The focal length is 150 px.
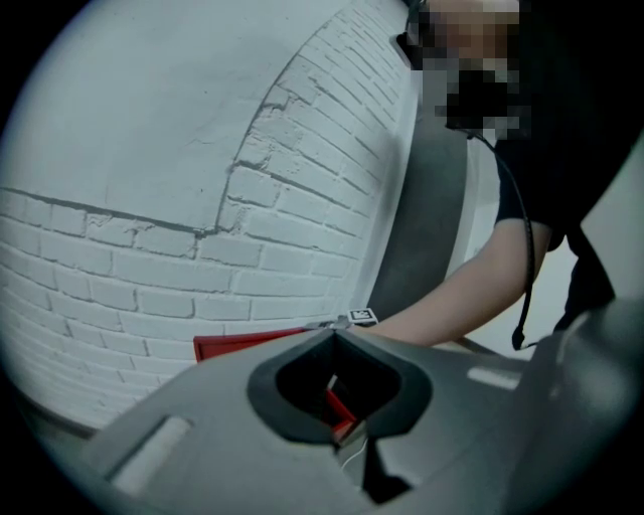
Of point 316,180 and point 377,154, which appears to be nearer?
point 316,180

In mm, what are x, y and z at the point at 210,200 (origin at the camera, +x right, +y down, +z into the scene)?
(-197, -95, 217)

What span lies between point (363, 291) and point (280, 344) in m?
0.442

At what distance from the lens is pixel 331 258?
405mm

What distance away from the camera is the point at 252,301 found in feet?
1.012

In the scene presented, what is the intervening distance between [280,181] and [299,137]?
107mm

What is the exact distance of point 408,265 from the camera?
415 millimetres

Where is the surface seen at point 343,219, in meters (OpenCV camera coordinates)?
(0.048, -0.095, 0.394)

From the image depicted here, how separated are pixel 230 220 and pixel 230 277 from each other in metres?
0.110

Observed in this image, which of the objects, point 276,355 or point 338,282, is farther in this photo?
point 338,282

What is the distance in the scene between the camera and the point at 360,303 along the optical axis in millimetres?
494

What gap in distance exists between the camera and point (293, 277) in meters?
0.354

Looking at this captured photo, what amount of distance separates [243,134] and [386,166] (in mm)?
417

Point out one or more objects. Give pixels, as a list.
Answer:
- box [248,344]

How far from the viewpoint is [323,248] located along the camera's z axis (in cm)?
38.3

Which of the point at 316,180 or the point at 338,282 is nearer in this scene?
the point at 316,180

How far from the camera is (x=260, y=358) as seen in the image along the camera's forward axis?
0.065m

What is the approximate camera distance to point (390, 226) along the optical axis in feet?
1.553
